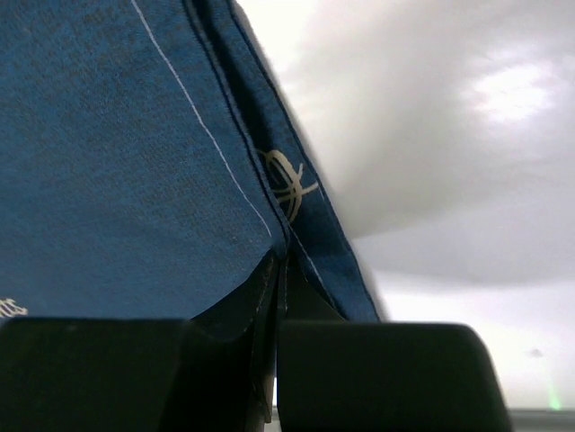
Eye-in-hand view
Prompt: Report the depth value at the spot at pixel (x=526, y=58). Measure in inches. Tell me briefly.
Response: The camera sees the spot at pixel (x=526, y=58) at a depth of 3.4 inches.

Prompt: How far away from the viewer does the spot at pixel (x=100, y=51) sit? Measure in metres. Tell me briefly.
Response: From the lens, the spot at pixel (x=100, y=51) is about 0.111 metres away.

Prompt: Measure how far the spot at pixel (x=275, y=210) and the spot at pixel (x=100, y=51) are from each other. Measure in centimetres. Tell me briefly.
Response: distance from the spot at pixel (x=275, y=210) to the spot at pixel (x=100, y=51) is roughly 7.8 centimetres

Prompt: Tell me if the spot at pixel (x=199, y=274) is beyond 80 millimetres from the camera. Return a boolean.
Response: true

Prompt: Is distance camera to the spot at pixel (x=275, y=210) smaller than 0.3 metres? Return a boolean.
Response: true

